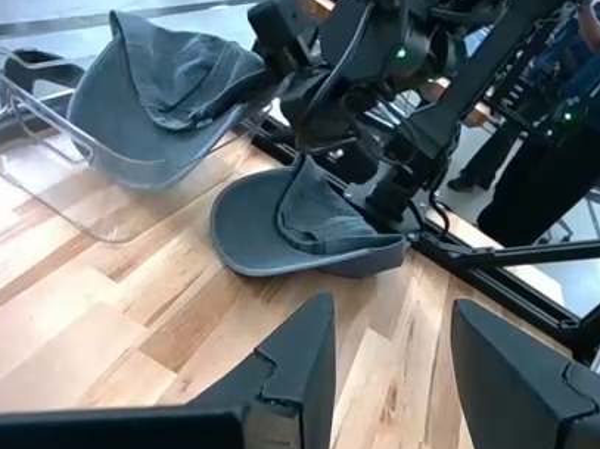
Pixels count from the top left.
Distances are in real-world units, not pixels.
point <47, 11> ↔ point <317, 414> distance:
121.1 in
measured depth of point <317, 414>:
3.1 in
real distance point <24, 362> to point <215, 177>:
12.6 in
